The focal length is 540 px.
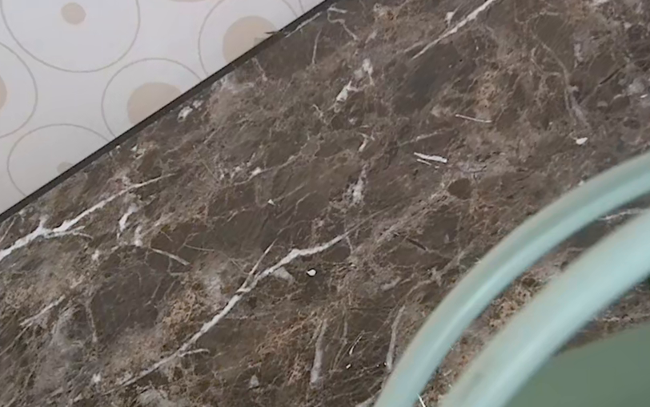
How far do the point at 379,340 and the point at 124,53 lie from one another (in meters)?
0.345

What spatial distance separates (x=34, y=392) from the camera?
0.437 metres

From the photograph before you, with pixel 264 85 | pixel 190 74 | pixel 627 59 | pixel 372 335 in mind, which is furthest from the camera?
pixel 190 74

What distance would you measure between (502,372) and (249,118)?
440mm

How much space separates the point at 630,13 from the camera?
394 mm

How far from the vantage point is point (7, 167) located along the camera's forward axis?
0.549m

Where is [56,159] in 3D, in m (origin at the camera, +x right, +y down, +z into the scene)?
(-0.266, -0.038, 0.560)

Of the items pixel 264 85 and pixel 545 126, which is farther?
pixel 264 85

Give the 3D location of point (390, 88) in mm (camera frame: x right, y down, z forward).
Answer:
(54, -84, 443)

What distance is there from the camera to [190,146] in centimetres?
49.6

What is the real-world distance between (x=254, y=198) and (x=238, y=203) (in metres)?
0.014

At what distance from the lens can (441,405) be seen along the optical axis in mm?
65

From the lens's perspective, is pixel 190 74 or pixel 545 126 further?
pixel 190 74

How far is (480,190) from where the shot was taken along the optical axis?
375mm

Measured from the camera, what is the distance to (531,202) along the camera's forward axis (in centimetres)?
35.7

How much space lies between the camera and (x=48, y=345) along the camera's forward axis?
0.453 meters

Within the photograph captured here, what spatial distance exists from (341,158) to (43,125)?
299 mm

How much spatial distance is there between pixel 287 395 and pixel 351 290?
0.080m

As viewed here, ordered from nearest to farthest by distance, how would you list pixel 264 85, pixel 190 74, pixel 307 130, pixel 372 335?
pixel 372 335 → pixel 307 130 → pixel 264 85 → pixel 190 74

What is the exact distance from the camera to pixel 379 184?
0.406m

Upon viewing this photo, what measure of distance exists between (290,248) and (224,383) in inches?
4.07

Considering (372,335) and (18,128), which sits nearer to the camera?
(372,335)

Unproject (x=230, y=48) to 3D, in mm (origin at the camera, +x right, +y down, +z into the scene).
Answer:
(-91, -138, 548)
